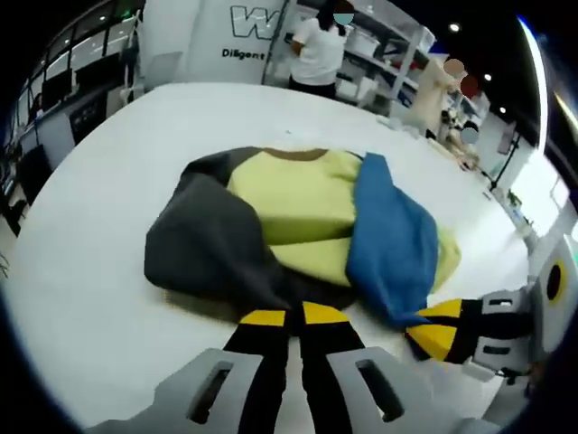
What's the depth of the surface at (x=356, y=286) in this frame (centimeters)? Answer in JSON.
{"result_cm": 13.6}
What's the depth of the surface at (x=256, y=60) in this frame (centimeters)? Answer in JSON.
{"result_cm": 173.8}
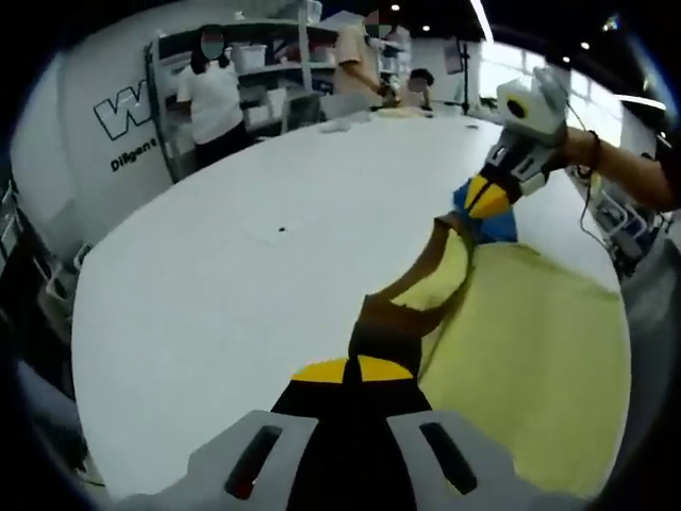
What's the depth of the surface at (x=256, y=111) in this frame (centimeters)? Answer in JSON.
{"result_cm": 175.5}
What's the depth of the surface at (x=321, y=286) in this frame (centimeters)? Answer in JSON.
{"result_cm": 24.0}
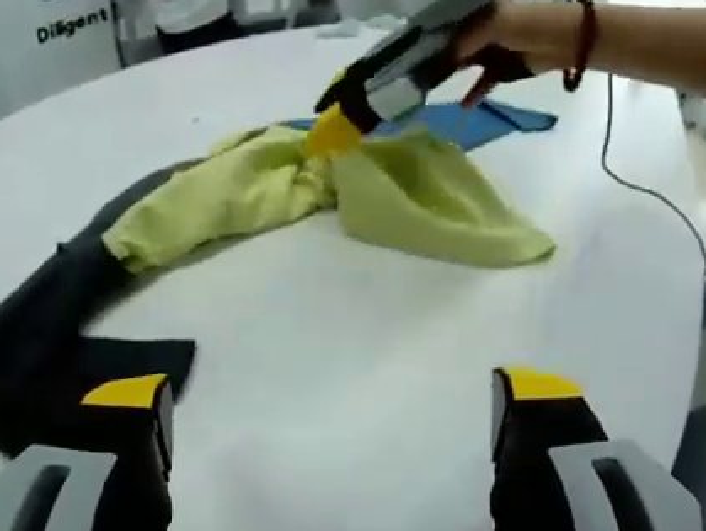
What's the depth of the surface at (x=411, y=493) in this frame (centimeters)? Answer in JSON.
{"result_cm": 14.0}
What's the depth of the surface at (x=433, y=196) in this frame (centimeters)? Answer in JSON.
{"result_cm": 25.8}
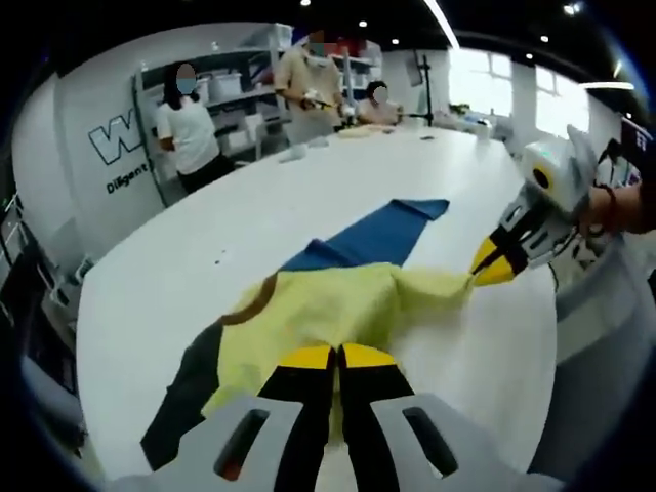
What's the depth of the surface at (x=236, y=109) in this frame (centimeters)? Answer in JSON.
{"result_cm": 221.2}
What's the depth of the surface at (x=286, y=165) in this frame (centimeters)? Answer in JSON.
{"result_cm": 86.6}
